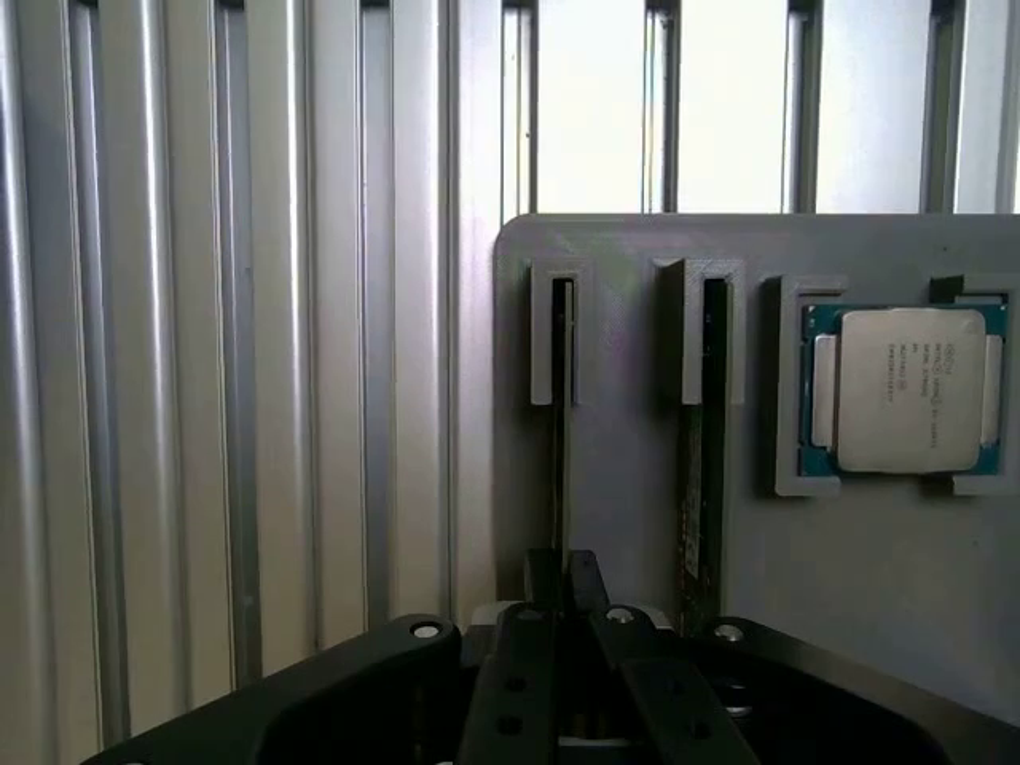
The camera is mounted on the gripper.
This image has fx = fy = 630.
Judging by the image, how wide do you think the silver processor chip near (912, 362) is?

3.7 centimeters

